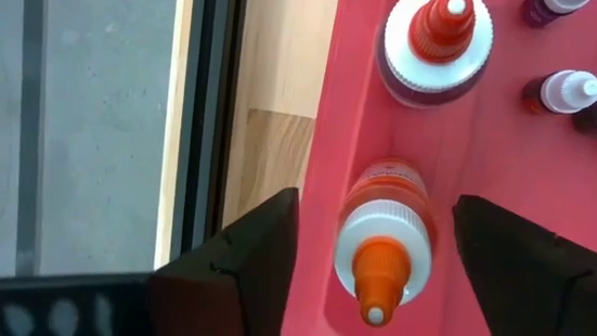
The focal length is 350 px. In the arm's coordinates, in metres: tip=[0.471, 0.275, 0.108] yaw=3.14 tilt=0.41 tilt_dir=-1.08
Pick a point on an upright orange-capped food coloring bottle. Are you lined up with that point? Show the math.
Upright orange-capped food coloring bottle: pixel (380, 244)
Where the gripper would land: (381, 205)
Error right in the image ≈ 0.003 m
Error up in the image ≈ -0.007 m
Image right, in the arm's axes = (cos(yaw), sin(yaw)) = (cos(3.14), sin(3.14)) = (-1.000, 0.002)
Image up, in the arm's axes = (-sin(yaw), cos(yaw)) = (-0.002, -1.000)
Move = error right × image right + error up × image up = 0.003 × (-1.000, 0.002) + (-0.007) × (-0.002, -1.000) = (-0.003, 0.007) m
Goal = tip + move = (0.471, 0.275) + (-0.003, 0.007) = (0.468, 0.282) m
Distance to move = √((-0.003)² + 0.007²) = 0.008 m
Lined up (within 0.02 m)? 0.008 < 0.02, so yes
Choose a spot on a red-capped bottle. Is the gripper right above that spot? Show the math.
Red-capped bottle: pixel (439, 38)
Where the gripper would land: (381, 205)
Error right in the image ≈ 0.017 m
Error up in the image ≈ 0.041 m
Image right, in the arm's axes = (cos(yaw), sin(yaw)) = (cos(3.14), sin(3.14)) = (-1.000, 0.002)
Image up, in the arm's axes = (-sin(yaw), cos(yaw)) = (-0.002, -1.000)
Move = error right × image right + error up × image up = 0.017 × (-1.000, 0.002) + 0.041 × (-0.002, -1.000) = (-0.017, -0.041) m
Goal = tip + move = (0.471, 0.275) + (-0.017, -0.041) = (0.454, 0.234) m
Distance to move = √((-0.017)² + (-0.041)²) = 0.044 m
Lined up (within 0.02 m)? 0.044 ≥ 0.02, so no
